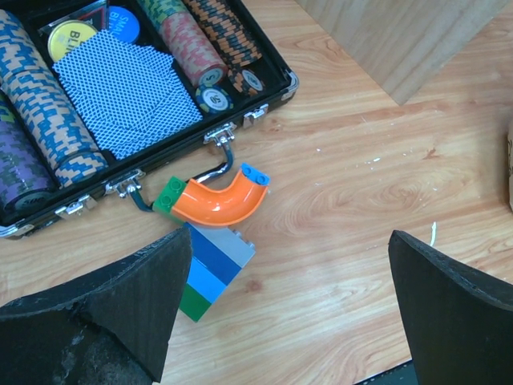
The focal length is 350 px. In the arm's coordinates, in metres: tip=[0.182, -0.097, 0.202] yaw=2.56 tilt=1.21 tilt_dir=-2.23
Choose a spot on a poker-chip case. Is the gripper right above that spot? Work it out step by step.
Poker-chip case: pixel (262, 90)
Spot straight below the gripper: (248, 274)
Error right in the picture: about 0.004 m
Error up in the picture: about 0.189 m
Picture right, in the arm's axes = (cos(yaw), sin(yaw)) = (cos(2.56), sin(2.56)) = (-0.836, 0.549)
Picture up, in the arm's axes = (-sin(yaw), cos(yaw)) = (-0.549, -0.836)
Move = error right * picture right + error up * picture up = 0.004 * (-0.836, 0.549) + 0.189 * (-0.549, -0.836) = (-0.107, -0.156) m
New position = tip + move = (0.182, -0.097) + (-0.107, -0.156) = (0.075, -0.253) m
Length of the move = sqrt((-0.107)^2 + (-0.156)^2) = 0.189 m
Lined up (within 0.02 m)? 0.189 >= 0.02, so no
